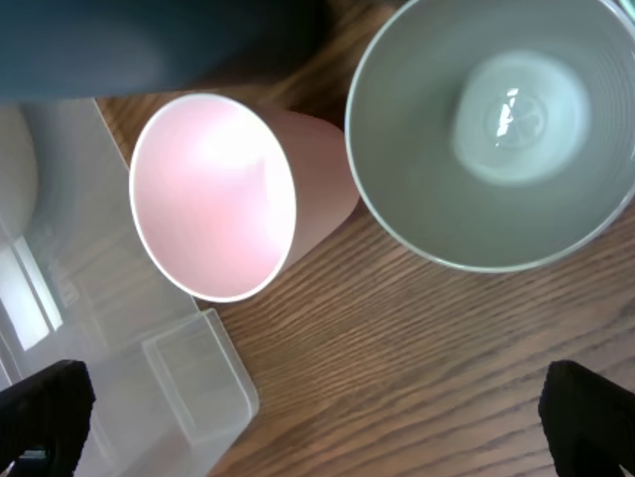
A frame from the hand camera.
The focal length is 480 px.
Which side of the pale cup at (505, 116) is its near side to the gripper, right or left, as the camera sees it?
left

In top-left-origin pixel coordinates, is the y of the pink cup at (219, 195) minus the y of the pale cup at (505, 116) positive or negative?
positive

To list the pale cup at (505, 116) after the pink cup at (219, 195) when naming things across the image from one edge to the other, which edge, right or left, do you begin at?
left

